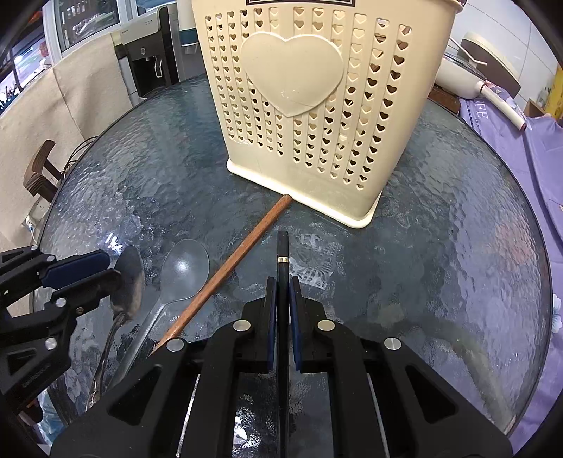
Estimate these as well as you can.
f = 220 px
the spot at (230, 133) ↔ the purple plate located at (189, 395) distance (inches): No purple plate in this image
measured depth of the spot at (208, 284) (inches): 4.9
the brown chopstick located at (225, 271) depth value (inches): 5.1
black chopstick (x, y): (282, 247)
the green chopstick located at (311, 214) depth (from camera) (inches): No green chopstick in this image
